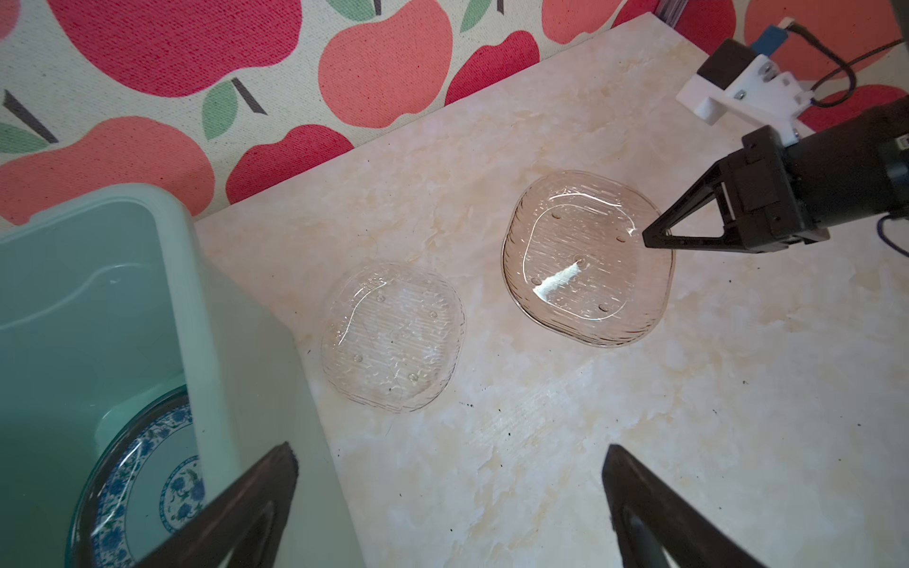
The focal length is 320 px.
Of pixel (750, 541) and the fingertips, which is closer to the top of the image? The fingertips.
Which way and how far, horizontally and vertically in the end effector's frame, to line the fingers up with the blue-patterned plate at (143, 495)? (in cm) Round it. 25 centimetres to the left / 18 centimetres down.
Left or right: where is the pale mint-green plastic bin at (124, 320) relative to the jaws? Left.
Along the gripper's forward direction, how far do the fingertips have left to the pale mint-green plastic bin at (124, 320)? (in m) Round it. 0.15 metres.
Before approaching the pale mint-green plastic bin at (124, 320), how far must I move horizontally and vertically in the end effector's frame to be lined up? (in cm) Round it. 25 centimetres to the left / 5 centimetres down.
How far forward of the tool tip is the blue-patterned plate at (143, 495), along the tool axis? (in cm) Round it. 10 centimetres.
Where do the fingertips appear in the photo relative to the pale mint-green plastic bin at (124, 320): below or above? Below.
